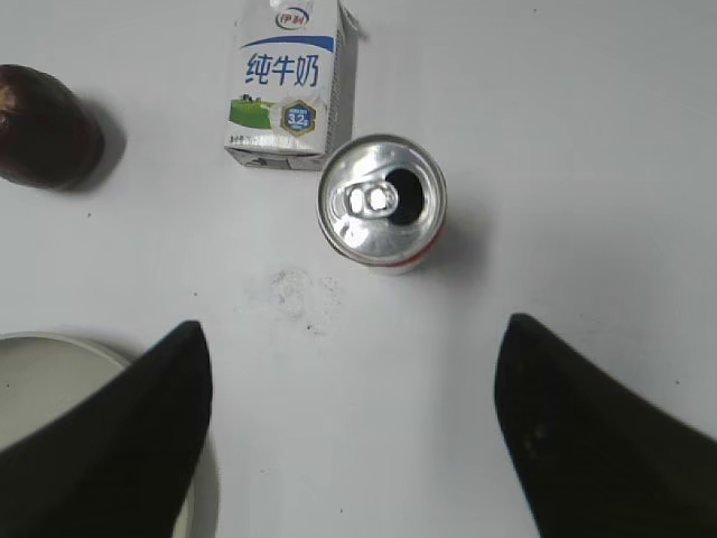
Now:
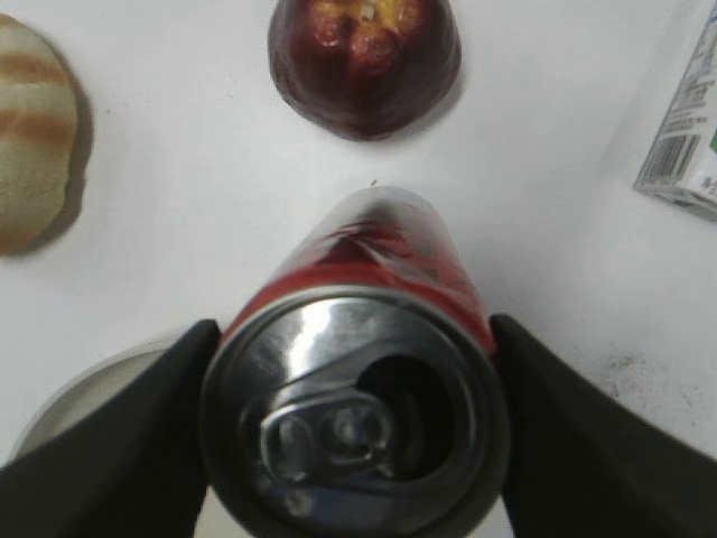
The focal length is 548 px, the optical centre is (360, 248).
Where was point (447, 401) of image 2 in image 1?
moved
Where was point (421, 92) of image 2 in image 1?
[52, 141]
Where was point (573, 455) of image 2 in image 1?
on the gripper
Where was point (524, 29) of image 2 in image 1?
[149, 96]
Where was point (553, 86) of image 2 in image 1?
[176, 122]
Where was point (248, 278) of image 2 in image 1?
[22, 306]
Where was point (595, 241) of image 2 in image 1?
[233, 205]
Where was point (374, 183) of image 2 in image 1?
[87, 215]
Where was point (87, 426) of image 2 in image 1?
on the gripper
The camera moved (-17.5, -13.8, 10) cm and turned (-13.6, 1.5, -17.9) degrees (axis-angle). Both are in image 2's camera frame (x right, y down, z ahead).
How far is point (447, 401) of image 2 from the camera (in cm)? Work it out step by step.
Same point in image 1: it moved, so can't triangulate
Depth by eye ≈ 9.1 cm
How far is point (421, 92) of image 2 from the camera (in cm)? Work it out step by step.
Same point in image 1: (52, 141)
Lens distortion: small
Without the rotation = (52, 141) rotated by (13.6, -1.5, 17.9) degrees = (75, -111)
Shift in x = 75 − 421 = -346 px
Pixels from centre = 75 − 360 = -285 px
Depth = (focal length × move right − pixels from centre × move ahead) ÷ shift = (548 × (-17.5) − (-285) × 10) ÷ (-346) = (-9590 − (-2850)) ÷ (-346) = -6740 ÷ (-346) = 19.5 cm
